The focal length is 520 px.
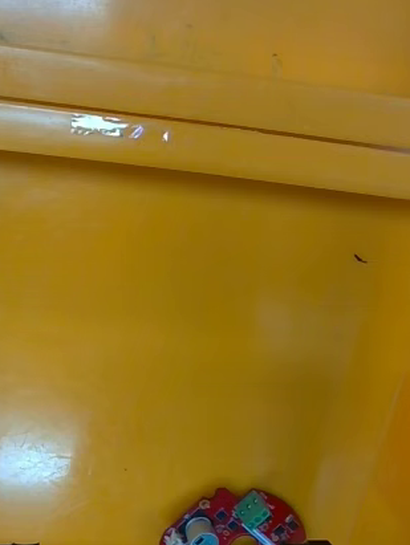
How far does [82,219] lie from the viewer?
0.237 meters

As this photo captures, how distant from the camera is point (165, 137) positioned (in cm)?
17.0

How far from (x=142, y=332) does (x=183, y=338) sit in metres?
0.021

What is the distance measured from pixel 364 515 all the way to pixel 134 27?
0.287 metres

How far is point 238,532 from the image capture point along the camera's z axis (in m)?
0.293

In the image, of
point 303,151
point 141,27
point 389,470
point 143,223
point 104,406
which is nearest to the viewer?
point 303,151

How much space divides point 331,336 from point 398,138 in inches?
4.69

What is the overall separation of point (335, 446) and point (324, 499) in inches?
1.48

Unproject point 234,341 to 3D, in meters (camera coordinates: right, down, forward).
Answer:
(0.015, 0.035, 0.266)

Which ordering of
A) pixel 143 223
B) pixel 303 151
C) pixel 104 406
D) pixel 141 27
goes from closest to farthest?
pixel 303 151, pixel 141 27, pixel 143 223, pixel 104 406

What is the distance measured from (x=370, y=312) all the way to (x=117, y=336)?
0.423 feet

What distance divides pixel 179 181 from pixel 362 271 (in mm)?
101

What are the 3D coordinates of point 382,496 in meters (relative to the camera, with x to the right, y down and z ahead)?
(0.100, 0.126, 0.291)

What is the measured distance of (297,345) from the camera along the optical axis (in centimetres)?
27.1

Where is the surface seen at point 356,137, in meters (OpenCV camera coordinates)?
(0.049, -0.044, 0.179)

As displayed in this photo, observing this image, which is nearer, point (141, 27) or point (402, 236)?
point (141, 27)

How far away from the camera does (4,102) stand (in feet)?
0.534

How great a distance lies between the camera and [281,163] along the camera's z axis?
178 millimetres

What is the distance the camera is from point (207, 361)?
26.7cm

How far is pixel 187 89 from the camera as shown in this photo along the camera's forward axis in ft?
0.555

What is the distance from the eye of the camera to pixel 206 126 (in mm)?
172

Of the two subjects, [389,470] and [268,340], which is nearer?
[268,340]

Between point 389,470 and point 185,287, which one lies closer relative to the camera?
point 185,287
